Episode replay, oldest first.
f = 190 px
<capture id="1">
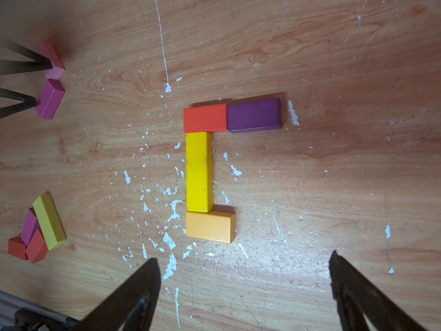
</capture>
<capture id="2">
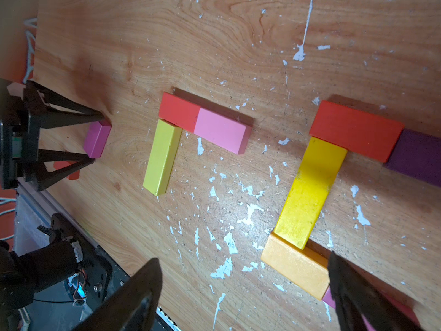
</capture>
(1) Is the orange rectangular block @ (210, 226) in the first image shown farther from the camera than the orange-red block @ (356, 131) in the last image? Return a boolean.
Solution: true
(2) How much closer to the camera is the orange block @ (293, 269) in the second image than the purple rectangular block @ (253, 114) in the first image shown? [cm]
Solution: 3.4
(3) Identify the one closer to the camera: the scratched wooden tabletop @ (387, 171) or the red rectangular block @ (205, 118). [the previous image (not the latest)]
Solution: scratched wooden tabletop
